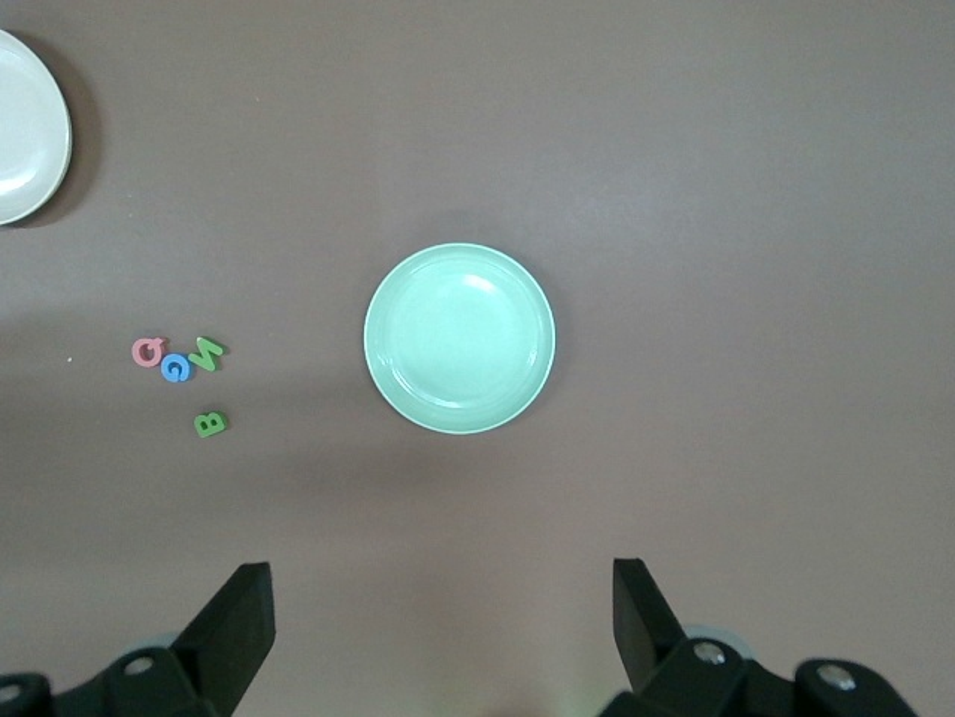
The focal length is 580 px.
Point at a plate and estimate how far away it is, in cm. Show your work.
Position in the image: (458, 321)
Edges: (364, 339), (554, 339)
Span in the image = 554 - 364 = 190 px
Real span ≈ 19.7 cm
Depth = focal length * real span / span in the image = 580 * 19.7 / 190 = 60.1 cm
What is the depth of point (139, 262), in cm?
62.1
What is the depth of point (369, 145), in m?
0.599
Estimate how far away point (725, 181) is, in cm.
59.3
